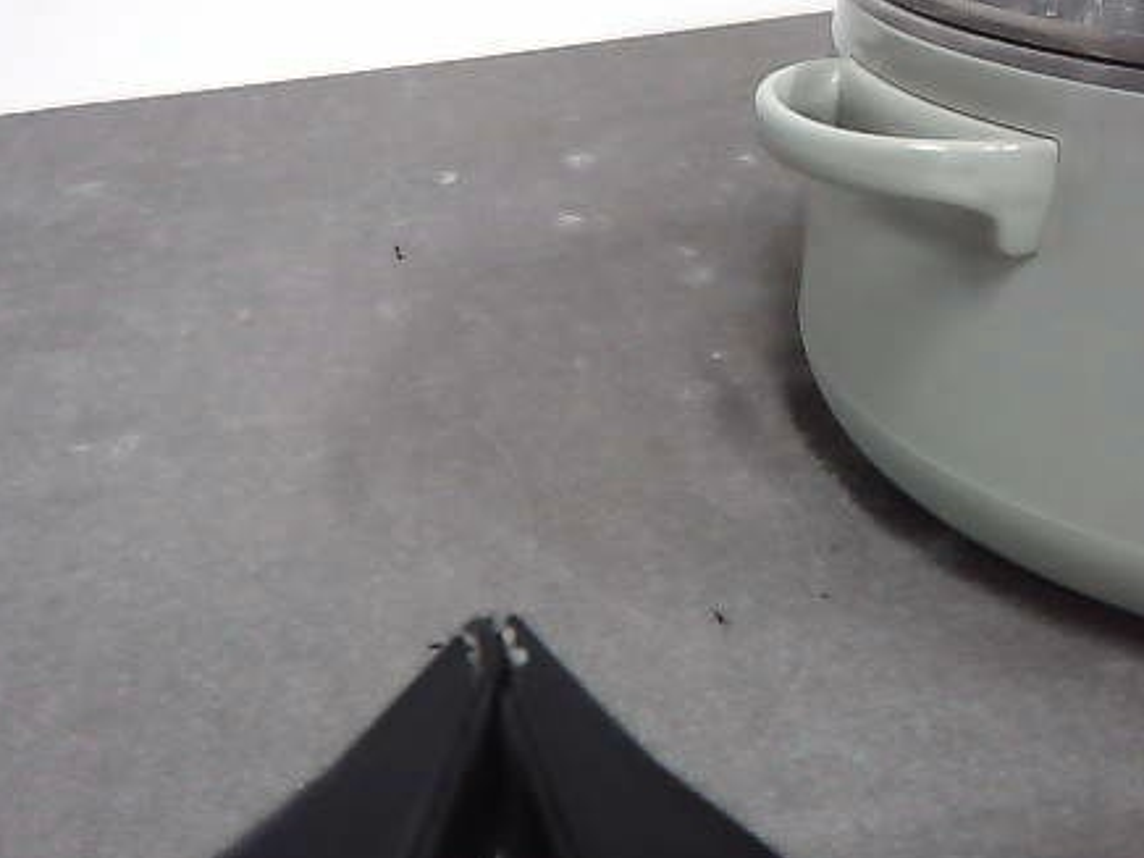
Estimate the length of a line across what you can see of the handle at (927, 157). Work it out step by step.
True span ≈ 6.6 cm
Endpoints: (757, 90), (1047, 205)
Span in the image = √((1047 − 757)² + (205 − 90)²) = 312 px
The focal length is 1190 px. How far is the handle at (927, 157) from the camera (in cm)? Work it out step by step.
Depth = focal length × true span ÷ span in the image = 1190 × 6.6 ÷ 312 = 25.2 cm
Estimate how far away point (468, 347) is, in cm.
44.7
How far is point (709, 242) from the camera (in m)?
0.503
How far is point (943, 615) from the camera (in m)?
0.304
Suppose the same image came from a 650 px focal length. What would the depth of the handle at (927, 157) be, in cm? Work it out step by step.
Depth = focal length × true span ÷ span in the image = 650 × 6.6 ÷ 312 = 13.8 cm
